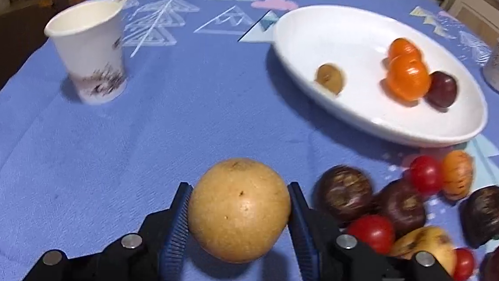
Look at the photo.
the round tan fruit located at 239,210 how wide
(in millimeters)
39 millimeters
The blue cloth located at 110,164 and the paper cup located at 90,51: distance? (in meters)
0.094 meters
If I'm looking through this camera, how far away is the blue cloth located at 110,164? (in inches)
7.4 inches
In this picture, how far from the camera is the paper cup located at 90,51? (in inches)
7.7 inches
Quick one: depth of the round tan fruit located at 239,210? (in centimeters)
9.5 centimeters
